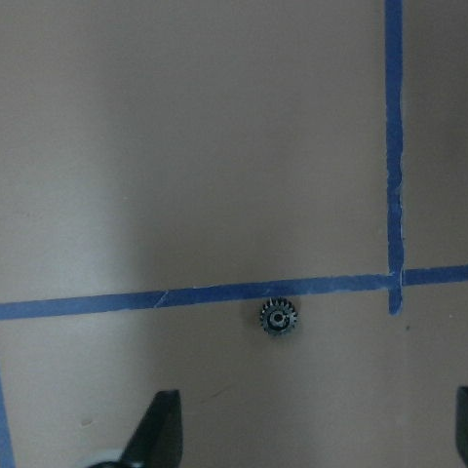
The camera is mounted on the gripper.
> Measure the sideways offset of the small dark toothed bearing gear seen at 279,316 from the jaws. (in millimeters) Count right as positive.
-14
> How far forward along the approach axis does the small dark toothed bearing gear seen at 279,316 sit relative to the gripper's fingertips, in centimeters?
11
